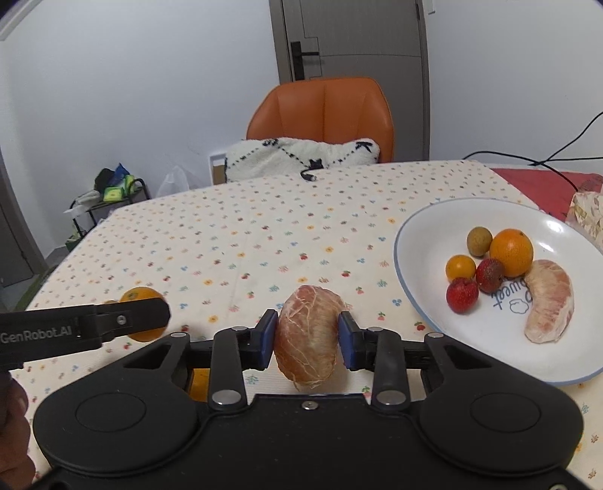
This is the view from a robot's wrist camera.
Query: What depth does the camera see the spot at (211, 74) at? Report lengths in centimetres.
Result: around 130.5 cm
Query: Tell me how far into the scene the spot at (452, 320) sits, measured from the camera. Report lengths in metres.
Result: around 0.170 m
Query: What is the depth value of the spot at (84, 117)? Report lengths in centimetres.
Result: around 129.1 cm
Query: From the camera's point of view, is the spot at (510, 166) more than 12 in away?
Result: yes
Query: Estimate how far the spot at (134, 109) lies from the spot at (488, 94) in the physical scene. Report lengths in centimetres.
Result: around 191.2 cm
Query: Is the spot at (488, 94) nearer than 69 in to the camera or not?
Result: yes
